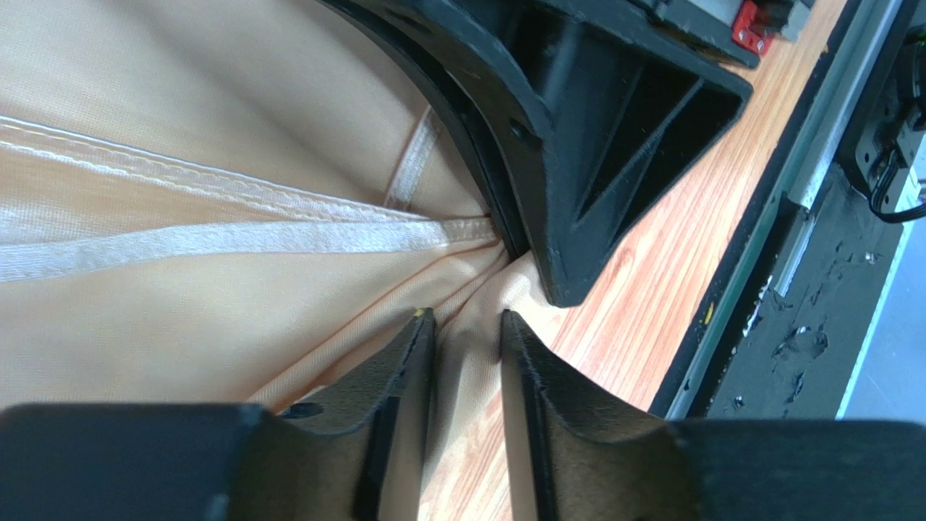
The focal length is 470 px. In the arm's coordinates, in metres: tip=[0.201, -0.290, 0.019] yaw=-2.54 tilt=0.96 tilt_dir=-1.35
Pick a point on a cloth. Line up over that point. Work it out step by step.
Cloth: at (242, 205)
Going straight down, the gripper lands at: (465, 324)
Gap right in the image ≈ -0.064 m
Gap up in the image ≈ 0.034 m
Image right, in the arm's axes = (cos(yaw), sin(yaw)) = (cos(-2.54), sin(-2.54)) = (-0.824, -0.566)
Image up, in the arm's axes = (-sin(yaw), cos(yaw)) = (0.566, -0.824)
Move = gap right × image right + gap up × image up = -0.064 × (-0.824, -0.566) + 0.034 × (0.566, -0.824) = (0.072, 0.008) m
New position = tip + move = (0.201, -0.290) + (0.072, 0.008) = (0.273, -0.282) m
Distance to move = √(0.072² + 0.008²) = 0.072 m
Lined up before moving (within 0.02 m)? 0.072 ≥ 0.02, so no
